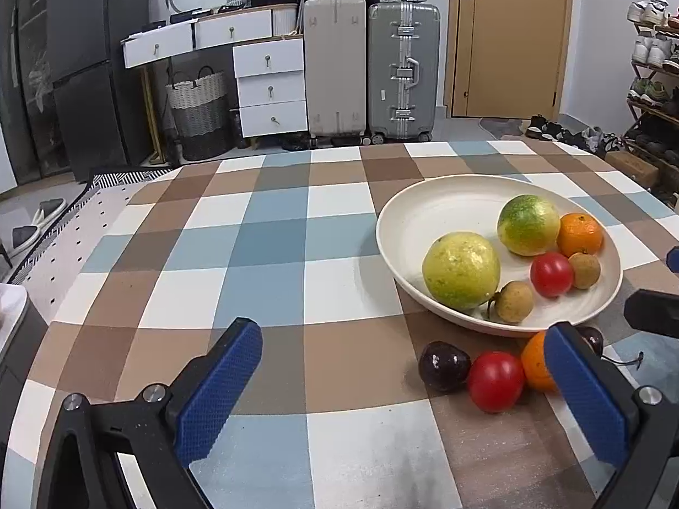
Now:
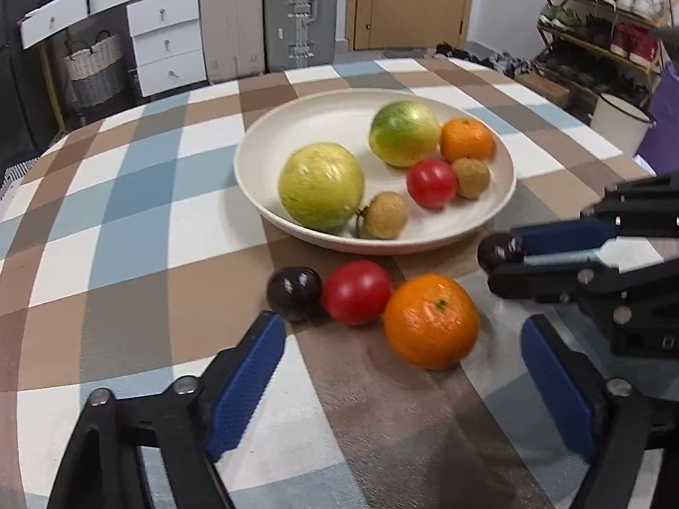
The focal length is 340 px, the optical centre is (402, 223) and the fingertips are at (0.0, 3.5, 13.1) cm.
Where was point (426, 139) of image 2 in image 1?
[549, 233]
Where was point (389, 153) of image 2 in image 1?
[516, 244]
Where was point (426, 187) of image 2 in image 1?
[548, 278]
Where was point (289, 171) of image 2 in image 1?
[437, 255]
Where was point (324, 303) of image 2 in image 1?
[470, 381]
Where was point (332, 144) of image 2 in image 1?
[472, 233]
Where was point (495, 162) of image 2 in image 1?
[603, 256]
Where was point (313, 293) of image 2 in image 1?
[463, 372]
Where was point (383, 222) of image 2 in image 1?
[514, 309]
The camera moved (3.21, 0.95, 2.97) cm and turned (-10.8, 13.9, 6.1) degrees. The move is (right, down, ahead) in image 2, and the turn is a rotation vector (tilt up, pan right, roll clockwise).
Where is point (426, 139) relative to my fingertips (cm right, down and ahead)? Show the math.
Same point in image 1: (549, 233)
Lens distortion: too large to triangulate
Depth: about 23.4 cm
Right of the camera = (x - centre x) * depth / focal length = (426 - 402) * 23.4 / 340 = 1.7 cm
Down from the camera = (y - centre y) * depth / focal length = (139 - 223) * 23.4 / 340 = -5.8 cm
From the fingertips = (right, down, depth) - fingertips = (1.7, -5.8, 23.4) - (0.0, 3.5, 13.1) = (1.7, -9.3, 10.3) cm
If I closed now, would that point be between the fingertips? no
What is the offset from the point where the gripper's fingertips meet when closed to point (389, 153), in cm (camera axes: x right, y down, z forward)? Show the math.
Same point in image 1: (516, 244)
Lens distortion: too large to triangulate
Depth: about 23.9 cm
Right of the camera = (x - centre x) * depth / focal length = (389 - 402) * 23.9 / 340 = -0.9 cm
Down from the camera = (y - centre y) * depth / focal length = (153 - 223) * 23.9 / 340 = -4.9 cm
From the fingertips = (right, down, depth) - fingertips = (-0.9, -4.9, 23.9) - (0.0, 3.5, 13.1) = (-0.9, -8.4, 10.8) cm
If I closed now, would that point be between the fingertips? no
